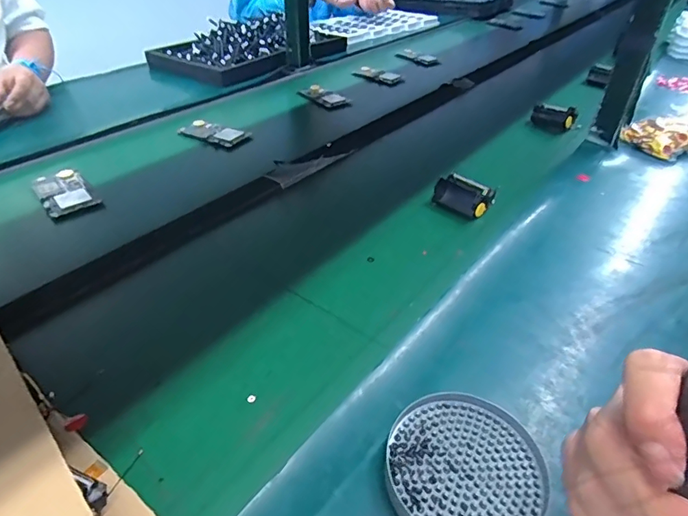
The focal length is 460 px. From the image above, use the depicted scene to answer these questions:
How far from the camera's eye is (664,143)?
2.471ft

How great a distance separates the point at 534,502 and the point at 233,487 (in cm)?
21.5

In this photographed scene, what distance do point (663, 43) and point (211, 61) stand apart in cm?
118.2

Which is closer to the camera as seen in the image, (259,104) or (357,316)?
(357,316)

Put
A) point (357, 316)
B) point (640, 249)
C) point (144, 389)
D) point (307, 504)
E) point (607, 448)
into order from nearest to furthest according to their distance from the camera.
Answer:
point (607, 448) → point (307, 504) → point (144, 389) → point (357, 316) → point (640, 249)

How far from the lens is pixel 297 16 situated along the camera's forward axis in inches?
40.10

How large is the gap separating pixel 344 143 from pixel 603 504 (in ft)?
2.21

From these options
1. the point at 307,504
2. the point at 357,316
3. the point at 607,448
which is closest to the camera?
the point at 607,448

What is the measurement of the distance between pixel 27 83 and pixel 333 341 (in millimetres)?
767

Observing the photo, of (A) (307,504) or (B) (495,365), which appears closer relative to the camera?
(A) (307,504)

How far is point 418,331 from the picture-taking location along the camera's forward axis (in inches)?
17.56

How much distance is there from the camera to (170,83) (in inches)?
44.63

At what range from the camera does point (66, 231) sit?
1.993ft

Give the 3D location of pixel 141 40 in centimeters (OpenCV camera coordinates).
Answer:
(-102.5, -110.3, 233.3)

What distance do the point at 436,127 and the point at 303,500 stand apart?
0.84 metres

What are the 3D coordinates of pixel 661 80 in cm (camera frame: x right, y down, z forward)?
(72.2, -40.4, 104.8)

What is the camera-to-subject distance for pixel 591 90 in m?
1.03

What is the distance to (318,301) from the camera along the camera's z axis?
489 millimetres

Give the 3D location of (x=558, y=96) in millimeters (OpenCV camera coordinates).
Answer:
(511, -385, 1095)

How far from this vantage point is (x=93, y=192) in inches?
24.60

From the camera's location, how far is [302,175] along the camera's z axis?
70.0 cm

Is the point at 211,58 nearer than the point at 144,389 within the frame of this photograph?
No

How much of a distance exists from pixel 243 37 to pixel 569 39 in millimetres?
1012
